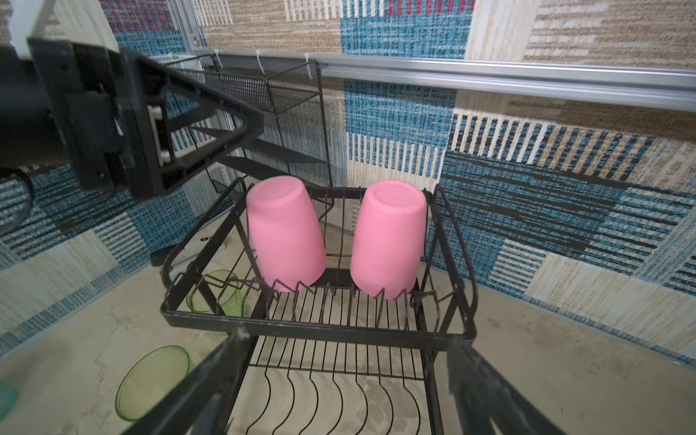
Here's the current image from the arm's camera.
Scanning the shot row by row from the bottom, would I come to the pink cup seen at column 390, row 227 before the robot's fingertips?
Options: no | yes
no
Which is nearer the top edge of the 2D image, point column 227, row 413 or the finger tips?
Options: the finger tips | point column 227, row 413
the finger tips
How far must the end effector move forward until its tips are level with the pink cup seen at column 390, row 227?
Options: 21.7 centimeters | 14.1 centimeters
14.1 centimeters
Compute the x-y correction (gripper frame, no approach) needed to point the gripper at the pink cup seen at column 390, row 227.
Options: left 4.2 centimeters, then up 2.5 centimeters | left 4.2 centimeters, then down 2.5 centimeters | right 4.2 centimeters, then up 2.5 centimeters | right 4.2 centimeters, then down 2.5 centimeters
right 4.2 centimeters, then down 2.5 centimeters
